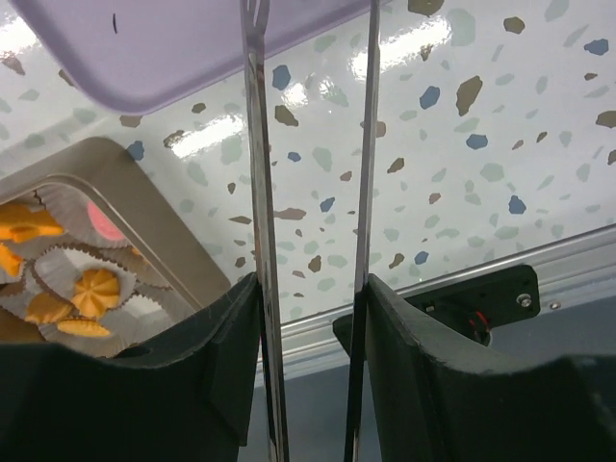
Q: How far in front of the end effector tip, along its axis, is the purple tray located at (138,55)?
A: 15.4 cm
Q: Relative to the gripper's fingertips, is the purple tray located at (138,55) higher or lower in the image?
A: higher
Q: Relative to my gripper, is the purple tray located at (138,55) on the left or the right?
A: left
